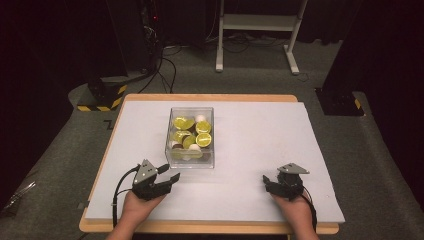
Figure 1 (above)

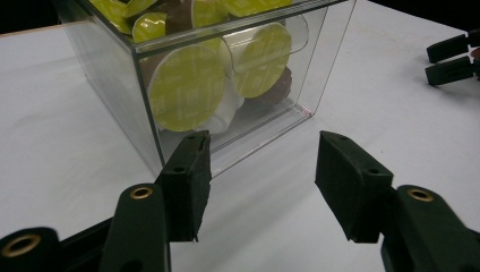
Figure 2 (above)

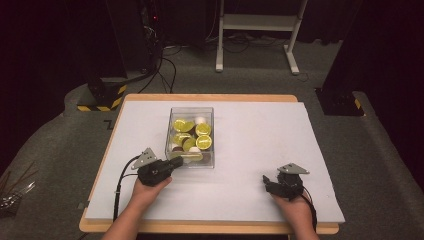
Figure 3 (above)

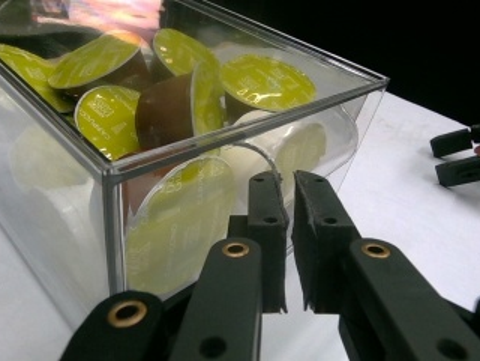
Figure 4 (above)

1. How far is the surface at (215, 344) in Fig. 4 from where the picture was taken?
5.0 cm
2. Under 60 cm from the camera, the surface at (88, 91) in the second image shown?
yes
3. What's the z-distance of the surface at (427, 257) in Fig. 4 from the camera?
23.9 cm
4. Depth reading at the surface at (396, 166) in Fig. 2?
21.5 cm
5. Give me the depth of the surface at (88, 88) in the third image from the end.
27.2 cm
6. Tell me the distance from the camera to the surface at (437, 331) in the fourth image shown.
4.9 cm
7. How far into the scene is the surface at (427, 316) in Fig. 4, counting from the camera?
5.2 cm
